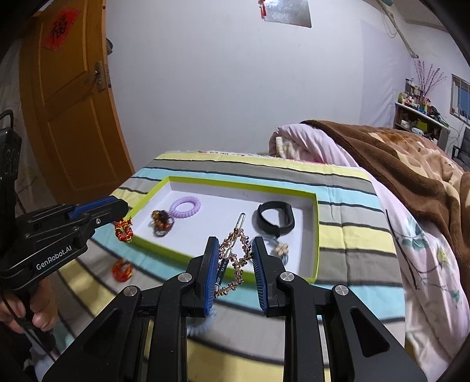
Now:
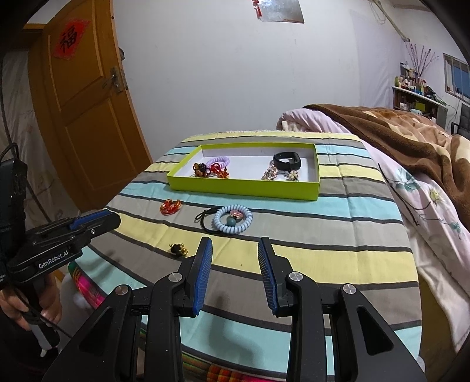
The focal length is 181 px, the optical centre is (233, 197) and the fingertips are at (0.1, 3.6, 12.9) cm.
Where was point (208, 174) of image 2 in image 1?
[170, 225]
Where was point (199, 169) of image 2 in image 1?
[159, 218]
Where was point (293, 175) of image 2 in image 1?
[282, 249]
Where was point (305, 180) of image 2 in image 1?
[296, 253]
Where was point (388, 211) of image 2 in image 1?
[393, 304]
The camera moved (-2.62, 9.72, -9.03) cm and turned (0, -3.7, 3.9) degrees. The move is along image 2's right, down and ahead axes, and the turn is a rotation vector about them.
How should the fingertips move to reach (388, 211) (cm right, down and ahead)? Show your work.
Match in image 1: (393, 304)
Lens distortion: too large to triangulate
Depth by eye ≈ 20.3 cm
Right of the camera ≈ 24.0 cm
Down from the camera ≈ 2.1 cm
From the fingertips = (right, down, depth) − fingertips = (24.0, 2.1, 20.3) − (0.1, 3.6, 12.9) = (23.9, -1.5, 7.4) cm
Would the fingertips close on that exact spot? no
